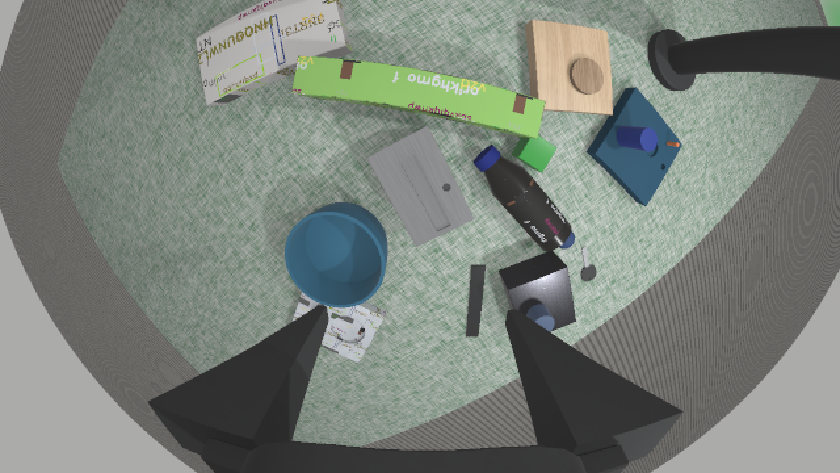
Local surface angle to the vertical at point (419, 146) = 89 degrees
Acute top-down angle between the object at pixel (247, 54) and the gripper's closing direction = 14 degrees
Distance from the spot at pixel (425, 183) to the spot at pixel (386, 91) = 4 inches
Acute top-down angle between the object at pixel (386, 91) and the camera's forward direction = 81 degrees
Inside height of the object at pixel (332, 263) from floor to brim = 2 inches
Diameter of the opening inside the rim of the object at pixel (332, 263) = 4 inches
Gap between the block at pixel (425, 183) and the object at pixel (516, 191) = 1 inch
